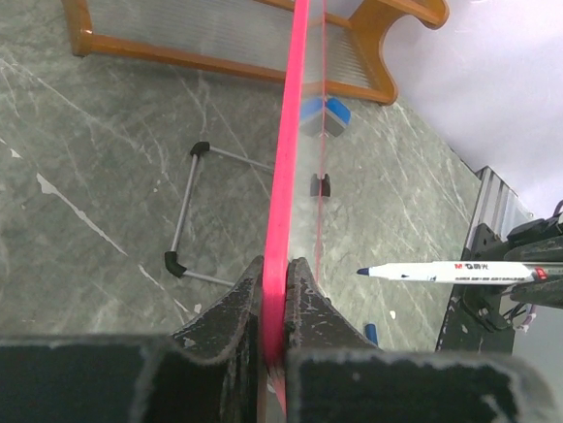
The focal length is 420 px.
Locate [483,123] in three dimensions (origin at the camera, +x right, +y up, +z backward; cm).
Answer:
(39.1, 17.0, -79.3)

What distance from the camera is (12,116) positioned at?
14.48 inches

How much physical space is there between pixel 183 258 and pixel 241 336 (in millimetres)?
318

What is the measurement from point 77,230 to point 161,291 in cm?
8.5

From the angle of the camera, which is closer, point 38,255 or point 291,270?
point 291,270

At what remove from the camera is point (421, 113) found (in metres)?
0.843

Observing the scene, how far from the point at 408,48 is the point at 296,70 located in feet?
2.367

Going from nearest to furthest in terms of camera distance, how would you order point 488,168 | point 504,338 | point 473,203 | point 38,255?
point 38,255, point 504,338, point 473,203, point 488,168

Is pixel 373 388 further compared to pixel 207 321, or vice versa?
pixel 207 321

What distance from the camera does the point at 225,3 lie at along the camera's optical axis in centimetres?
61.3

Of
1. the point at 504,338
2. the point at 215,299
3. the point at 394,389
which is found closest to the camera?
the point at 394,389

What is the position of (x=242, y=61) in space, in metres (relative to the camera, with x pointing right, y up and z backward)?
(-0.052, 0.204, -0.574)

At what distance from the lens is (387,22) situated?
2.294 feet

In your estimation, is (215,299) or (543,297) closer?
(543,297)

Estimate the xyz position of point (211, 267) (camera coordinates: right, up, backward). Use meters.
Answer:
(-0.065, -0.053, -0.398)

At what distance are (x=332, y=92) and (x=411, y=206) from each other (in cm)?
20.8

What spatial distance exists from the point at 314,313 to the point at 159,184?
0.345m

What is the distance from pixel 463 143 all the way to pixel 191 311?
2.254ft

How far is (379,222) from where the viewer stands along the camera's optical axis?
1.849 feet

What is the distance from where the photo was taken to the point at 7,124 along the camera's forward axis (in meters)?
0.363

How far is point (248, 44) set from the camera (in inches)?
23.64

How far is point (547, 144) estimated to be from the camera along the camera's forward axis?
0.756m

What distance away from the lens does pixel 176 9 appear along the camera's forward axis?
0.551 meters
